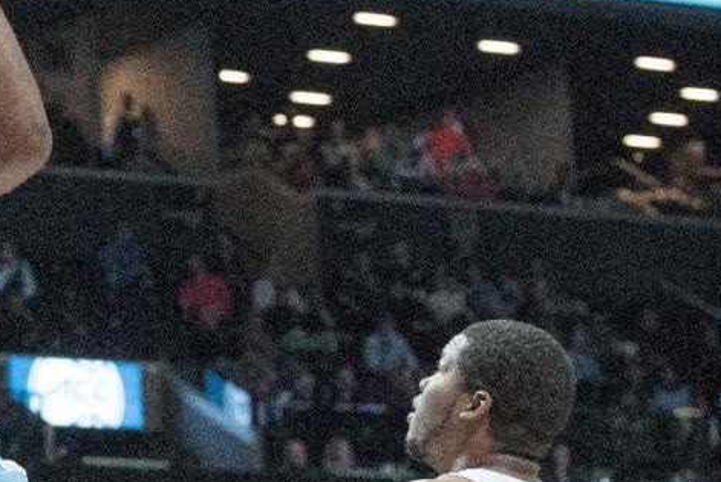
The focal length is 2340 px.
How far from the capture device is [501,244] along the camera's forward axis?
27717mm

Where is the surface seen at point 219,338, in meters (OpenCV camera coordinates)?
(-1.38, 0.96, 22.92)

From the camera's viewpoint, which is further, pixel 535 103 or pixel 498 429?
pixel 535 103

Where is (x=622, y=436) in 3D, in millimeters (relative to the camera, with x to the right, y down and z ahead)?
(2510, 1883, 22578)

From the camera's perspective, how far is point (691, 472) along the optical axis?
22.7 meters

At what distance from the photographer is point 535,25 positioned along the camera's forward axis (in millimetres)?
29486

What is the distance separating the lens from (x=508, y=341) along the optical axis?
4992mm

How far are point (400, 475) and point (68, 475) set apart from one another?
3.48m

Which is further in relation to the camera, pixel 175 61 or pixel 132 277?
pixel 175 61

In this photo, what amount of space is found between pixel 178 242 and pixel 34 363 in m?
4.95

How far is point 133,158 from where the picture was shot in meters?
25.9

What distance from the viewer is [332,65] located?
31.6m

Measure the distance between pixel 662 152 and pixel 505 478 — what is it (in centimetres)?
3178

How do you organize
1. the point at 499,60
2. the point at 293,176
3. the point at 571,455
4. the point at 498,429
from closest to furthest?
1. the point at 498,429
2. the point at 571,455
3. the point at 293,176
4. the point at 499,60

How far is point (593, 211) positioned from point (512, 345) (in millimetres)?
23873

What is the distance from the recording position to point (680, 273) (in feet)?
95.6

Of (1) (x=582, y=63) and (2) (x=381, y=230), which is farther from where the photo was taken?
(1) (x=582, y=63)

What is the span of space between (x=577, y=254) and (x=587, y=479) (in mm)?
7168

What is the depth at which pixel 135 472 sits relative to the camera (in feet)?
61.7

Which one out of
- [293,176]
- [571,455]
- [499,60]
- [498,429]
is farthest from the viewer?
[499,60]

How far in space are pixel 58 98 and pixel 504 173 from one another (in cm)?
573

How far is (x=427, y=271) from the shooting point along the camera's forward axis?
26.5 metres

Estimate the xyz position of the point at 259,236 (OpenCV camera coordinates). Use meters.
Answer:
(-1.13, -0.05, 26.19)
